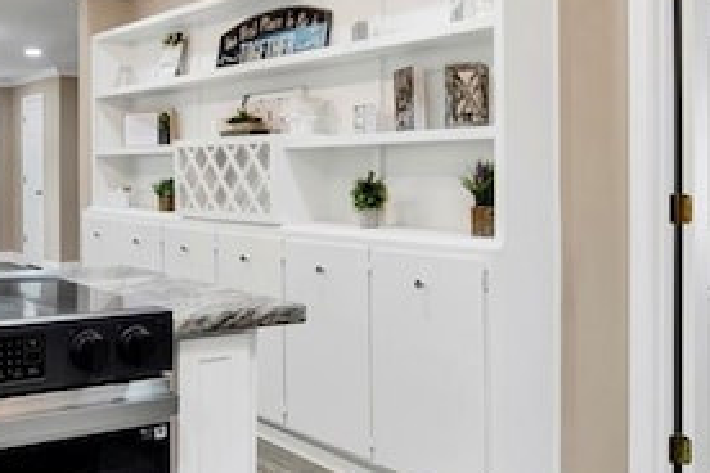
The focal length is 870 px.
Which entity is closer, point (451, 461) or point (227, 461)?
point (227, 461)

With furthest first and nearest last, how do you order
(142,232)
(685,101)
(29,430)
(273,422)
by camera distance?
(142,232)
(273,422)
(685,101)
(29,430)

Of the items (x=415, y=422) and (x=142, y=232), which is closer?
(x=415, y=422)

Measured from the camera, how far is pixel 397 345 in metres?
3.18

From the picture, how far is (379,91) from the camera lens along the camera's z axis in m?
3.79

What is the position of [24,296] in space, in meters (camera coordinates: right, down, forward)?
(-0.73, 0.13, 1.85)

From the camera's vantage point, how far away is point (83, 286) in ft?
6.55

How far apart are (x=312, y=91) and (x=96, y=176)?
208 cm

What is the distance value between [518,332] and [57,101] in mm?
8601

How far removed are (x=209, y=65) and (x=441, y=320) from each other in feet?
8.19

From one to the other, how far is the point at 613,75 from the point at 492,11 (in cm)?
46

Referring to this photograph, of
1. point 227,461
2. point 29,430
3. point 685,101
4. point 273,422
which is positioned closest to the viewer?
point 29,430

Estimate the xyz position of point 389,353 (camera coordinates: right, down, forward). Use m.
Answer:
(0.11, 0.42, 3.21)

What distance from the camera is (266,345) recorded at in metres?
3.83

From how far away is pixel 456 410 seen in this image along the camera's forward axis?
9.82ft

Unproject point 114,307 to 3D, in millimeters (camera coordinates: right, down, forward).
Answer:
(-484, 142, 1695)

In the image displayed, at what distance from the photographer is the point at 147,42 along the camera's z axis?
5.41m

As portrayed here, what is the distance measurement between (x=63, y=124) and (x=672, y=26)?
28.5 feet

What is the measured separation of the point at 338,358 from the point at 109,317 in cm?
191

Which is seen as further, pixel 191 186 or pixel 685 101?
pixel 191 186

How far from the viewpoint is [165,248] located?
4483mm

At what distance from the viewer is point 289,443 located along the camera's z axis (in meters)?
3.88

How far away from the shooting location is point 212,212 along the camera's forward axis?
13.9ft
